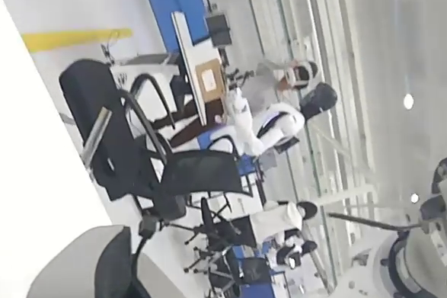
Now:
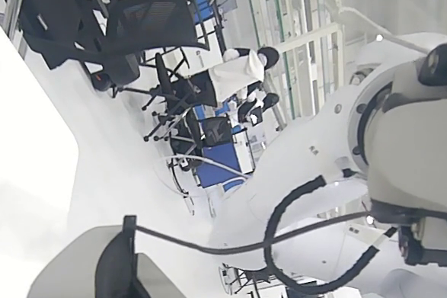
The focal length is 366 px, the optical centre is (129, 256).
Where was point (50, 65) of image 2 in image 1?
[111, 198]
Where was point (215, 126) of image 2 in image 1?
[253, 265]
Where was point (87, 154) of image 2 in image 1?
hidden
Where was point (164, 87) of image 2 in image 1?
[207, 226]
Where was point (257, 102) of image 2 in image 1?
[295, 247]
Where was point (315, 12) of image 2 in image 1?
[350, 174]
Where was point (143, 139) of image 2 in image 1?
[184, 270]
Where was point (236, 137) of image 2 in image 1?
[274, 278]
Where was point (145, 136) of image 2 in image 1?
[185, 268]
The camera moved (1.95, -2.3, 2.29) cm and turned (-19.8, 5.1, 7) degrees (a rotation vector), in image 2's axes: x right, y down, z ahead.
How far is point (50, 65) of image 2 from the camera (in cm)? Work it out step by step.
In image 1: (111, 198)
Lens distortion: small
Corrected for the turn = (111, 198) rotated by (19.8, -5.1, -7) degrees = (57, 59)
Parallax in x = 57 − 50 = 7 px, too small to triangulate
Depth by eye ≈ 109.8 cm
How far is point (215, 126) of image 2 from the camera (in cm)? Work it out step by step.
In image 1: (253, 265)
Lens distortion: small
Corrected for the turn = (253, 265) rotated by (19.8, -5.1, -7) degrees = (216, 122)
Parallax in y = 122 − 126 = -4 px, too small to triangulate
Depth by eye ≈ 426.6 cm
